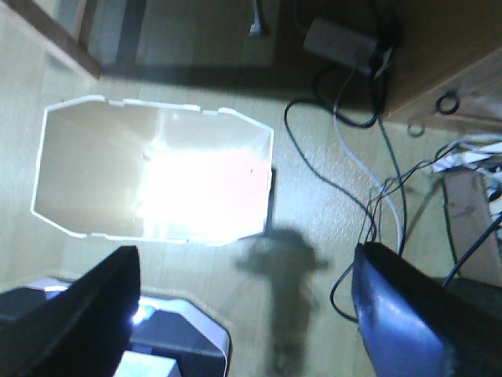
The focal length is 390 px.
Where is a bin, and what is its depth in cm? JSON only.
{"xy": [95, 157], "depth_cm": 72.5}
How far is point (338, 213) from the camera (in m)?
0.969
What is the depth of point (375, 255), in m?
0.108
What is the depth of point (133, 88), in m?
1.010
